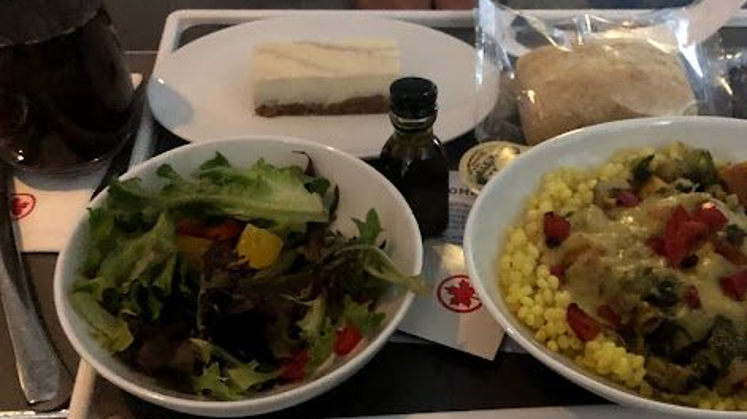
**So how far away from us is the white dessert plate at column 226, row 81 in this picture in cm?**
59.4 centimetres

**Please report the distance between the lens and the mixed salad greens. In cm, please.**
46.0 centimetres

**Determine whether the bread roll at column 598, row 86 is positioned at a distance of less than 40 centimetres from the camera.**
No

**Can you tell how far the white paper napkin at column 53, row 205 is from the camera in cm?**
53.6 centimetres

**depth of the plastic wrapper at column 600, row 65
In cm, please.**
57.4 centimetres

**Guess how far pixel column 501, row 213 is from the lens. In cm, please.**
51.2 centimetres

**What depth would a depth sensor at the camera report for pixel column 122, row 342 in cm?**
45.2 centimetres

